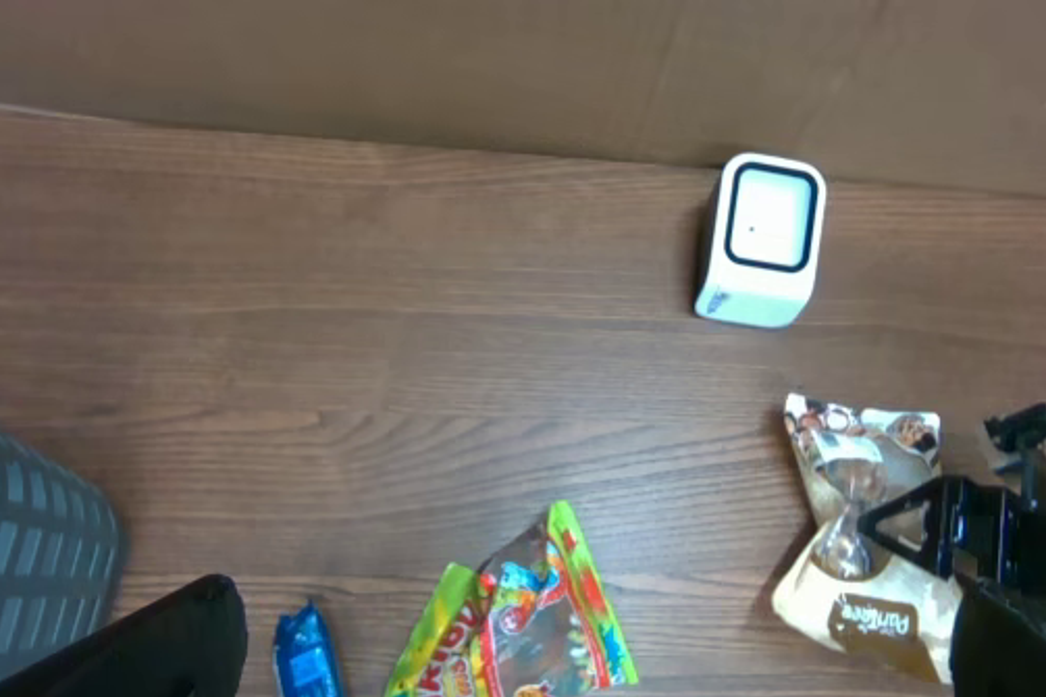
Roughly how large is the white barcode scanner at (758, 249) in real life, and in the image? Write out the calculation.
Real size ≈ 13.8 cm
Endpoints: (748, 323), (773, 156)
Size in the image = √((773 − 748)² + (323 − 156)²) = 169 px
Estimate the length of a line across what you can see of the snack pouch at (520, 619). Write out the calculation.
Real size ≈ 14.9 cm
Endpoints: (397, 664), (601, 591)
Size in the image = √((601 − 397)² + (664 − 591)²) = 217 px
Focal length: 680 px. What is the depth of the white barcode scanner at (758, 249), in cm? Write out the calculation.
Distance = focal length × real size / size in the image = 680 × 13.8 / 169 = 55.5 cm
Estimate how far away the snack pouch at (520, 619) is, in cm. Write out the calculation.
Distance = focal length × real size / size in the image = 680 × 14.9 / 217 = 46.7 cm
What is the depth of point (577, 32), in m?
0.511
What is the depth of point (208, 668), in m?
0.080
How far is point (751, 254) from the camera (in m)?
0.549
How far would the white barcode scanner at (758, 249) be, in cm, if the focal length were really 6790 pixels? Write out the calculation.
Distance = focal length × real size / size in the image = 6790 × 13.8 / 169 = 554.4 cm
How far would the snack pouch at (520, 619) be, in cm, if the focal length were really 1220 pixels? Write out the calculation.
Distance = focal length × real size / size in the image = 1220 × 14.9 / 217 = 83.8 cm
